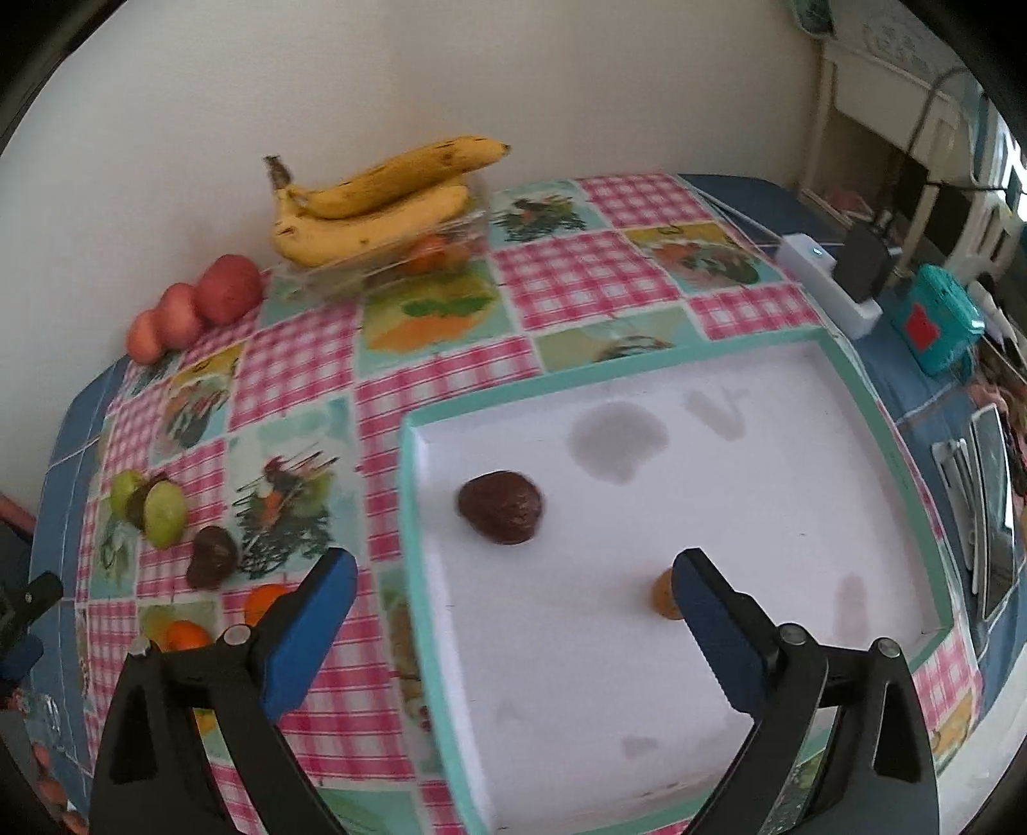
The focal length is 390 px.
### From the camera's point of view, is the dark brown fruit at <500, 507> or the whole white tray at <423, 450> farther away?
The whole white tray.

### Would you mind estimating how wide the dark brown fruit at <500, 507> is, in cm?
4.0 cm.

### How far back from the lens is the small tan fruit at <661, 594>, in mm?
161 mm.

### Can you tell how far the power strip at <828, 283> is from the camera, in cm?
24.2 cm.

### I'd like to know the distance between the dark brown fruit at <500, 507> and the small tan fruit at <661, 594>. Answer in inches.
3.4 in.

